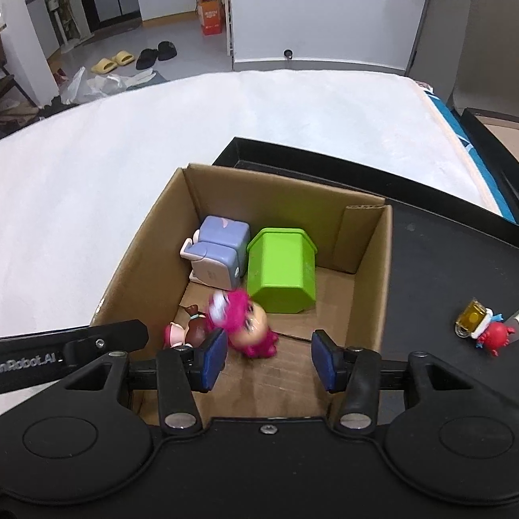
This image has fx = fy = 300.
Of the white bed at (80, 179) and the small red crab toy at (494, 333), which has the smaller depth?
small red crab toy
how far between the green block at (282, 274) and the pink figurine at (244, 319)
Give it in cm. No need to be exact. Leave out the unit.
4
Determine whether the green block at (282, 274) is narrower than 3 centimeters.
Nope.
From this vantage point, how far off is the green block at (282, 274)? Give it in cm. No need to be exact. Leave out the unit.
21
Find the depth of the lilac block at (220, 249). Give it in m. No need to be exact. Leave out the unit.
0.22
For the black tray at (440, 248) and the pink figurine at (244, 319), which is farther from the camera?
black tray
